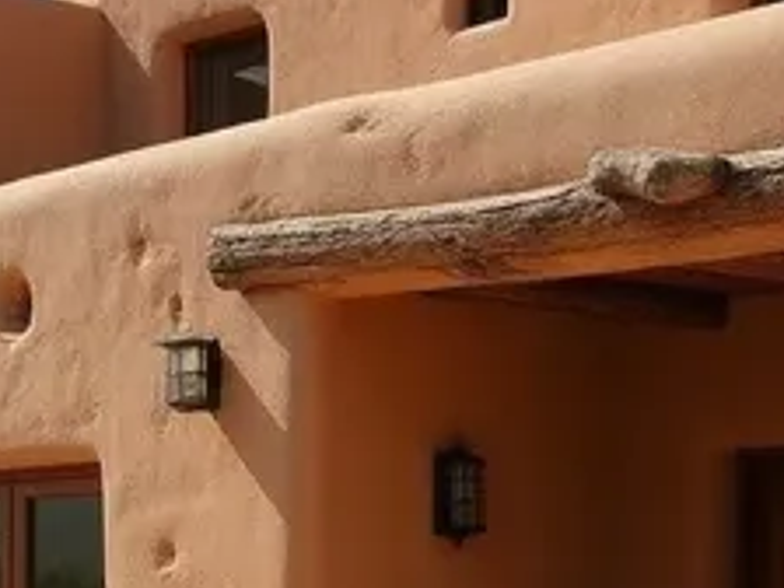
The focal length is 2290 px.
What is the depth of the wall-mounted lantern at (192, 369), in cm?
817.2
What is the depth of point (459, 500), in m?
8.406
